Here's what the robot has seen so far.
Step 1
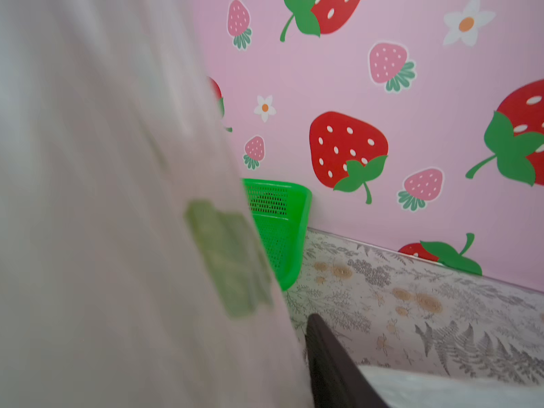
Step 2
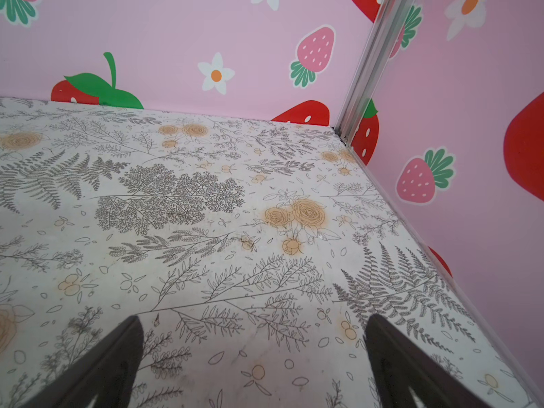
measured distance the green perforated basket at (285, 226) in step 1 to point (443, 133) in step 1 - 37.8 centimeters
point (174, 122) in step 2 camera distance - 35.6 centimeters
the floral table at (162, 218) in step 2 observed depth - 22.3 centimeters
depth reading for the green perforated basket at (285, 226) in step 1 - 61.9 centimeters
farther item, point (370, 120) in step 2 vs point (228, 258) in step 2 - Point (370, 120) in step 2
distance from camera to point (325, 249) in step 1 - 55.1 centimeters
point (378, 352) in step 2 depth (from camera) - 8.6 centimeters
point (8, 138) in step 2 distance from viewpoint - 25.5 centimeters
